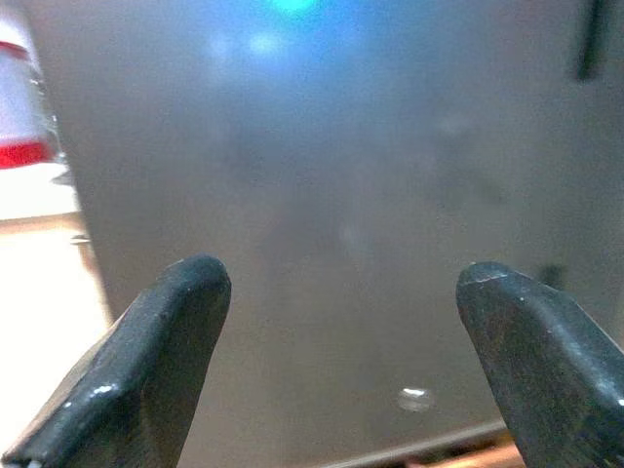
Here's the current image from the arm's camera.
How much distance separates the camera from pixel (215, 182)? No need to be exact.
23cm
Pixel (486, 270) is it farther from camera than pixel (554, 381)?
Yes
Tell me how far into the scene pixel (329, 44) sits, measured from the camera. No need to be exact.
21cm
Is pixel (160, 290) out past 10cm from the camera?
No
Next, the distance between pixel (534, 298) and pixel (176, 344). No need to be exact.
7cm
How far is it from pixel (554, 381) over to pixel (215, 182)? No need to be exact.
20cm
